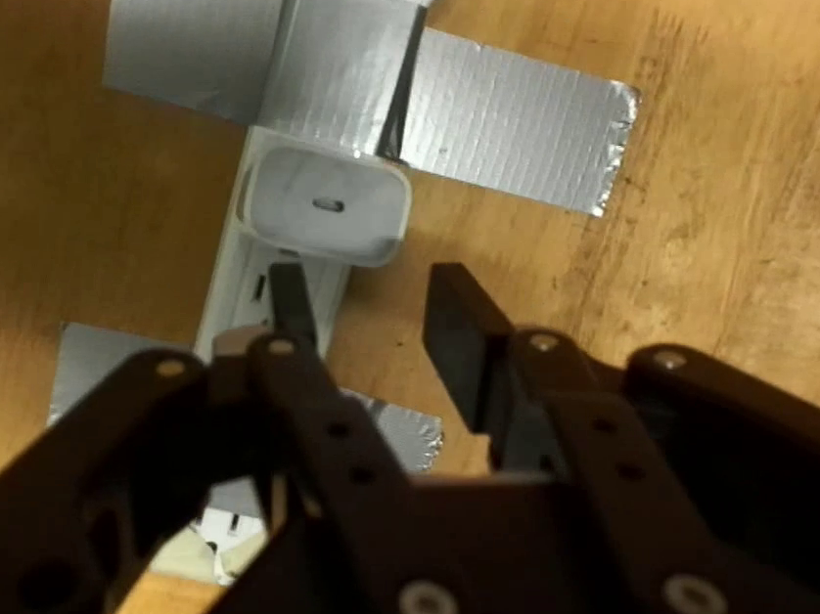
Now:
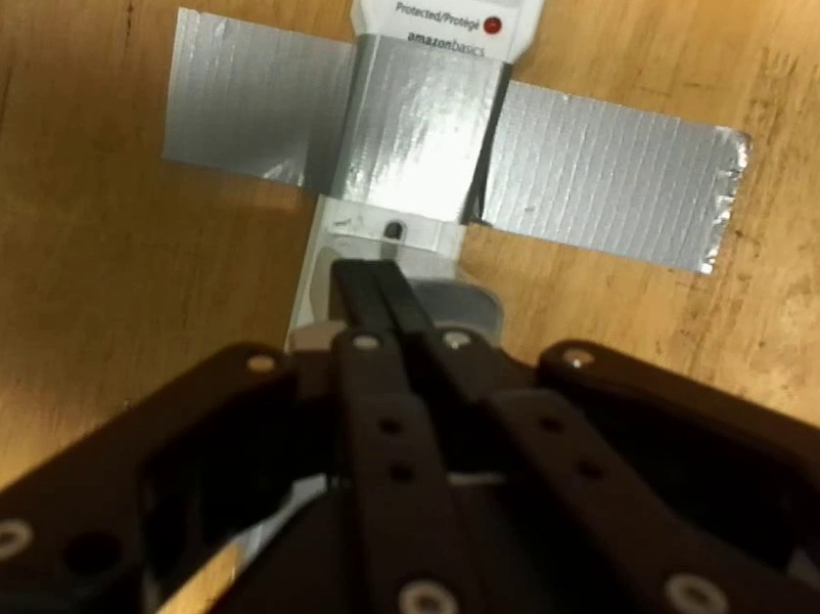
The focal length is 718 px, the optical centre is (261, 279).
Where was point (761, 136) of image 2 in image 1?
[650, 91]
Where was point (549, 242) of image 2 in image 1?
[460, 182]
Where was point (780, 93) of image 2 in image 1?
[667, 52]
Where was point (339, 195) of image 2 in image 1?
[266, 125]
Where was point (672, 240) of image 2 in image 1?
[569, 184]
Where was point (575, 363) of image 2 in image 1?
on the gripper
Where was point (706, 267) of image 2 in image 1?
[598, 210]
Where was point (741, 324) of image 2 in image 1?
[627, 263]
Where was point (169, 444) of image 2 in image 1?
on the gripper
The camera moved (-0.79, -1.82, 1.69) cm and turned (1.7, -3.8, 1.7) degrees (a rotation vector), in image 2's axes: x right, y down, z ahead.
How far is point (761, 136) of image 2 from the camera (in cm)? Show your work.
Same point in image 1: (650, 91)
Lens distortion: small
Without the rotation = (650, 91) rotated by (-1.7, 3.8, -1.7) degrees = (705, 94)
Disparity in x = 705 - 761 = -56 px
Pixels from centre = 705 - 261 = 444 px
Depth = (focal length * move right - pixels from centre * move ahead) / disparity = (718 * (-0.79) - 444 * 1.69) / (-56) = (-567.22 - 750.36) / (-56) = -1317.58 / (-56) = 23.5 cm
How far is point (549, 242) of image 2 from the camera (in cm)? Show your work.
Same point in image 1: (460, 182)
Lens distortion: small
Without the rotation = (460, 182) rotated by (-1.7, 3.8, -1.7) degrees = (509, 195)
Disparity in y = 195 - 242 = -47 px
Pixels from centre = 195 - 279 = -84 px
Depth = (focal length * move down - pixels from centre * move ahead) / disparity = (718 * (-1.82) - (-84) * 1.69) / (-47) = (-1306.76 - (-141.96)) / (-47) = -1164.8 / (-47) = 24.8 cm
